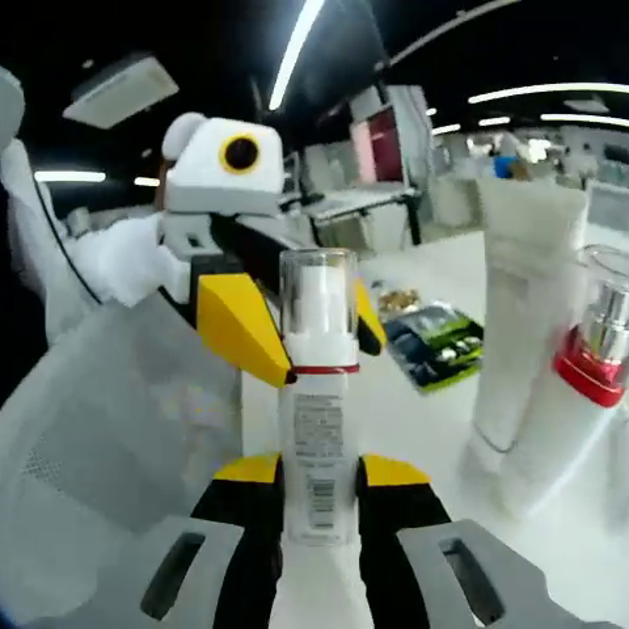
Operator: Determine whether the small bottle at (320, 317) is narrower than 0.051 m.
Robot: yes
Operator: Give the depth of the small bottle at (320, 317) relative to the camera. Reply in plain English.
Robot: The small bottle at (320, 317) is at a depth of 8.9 cm.
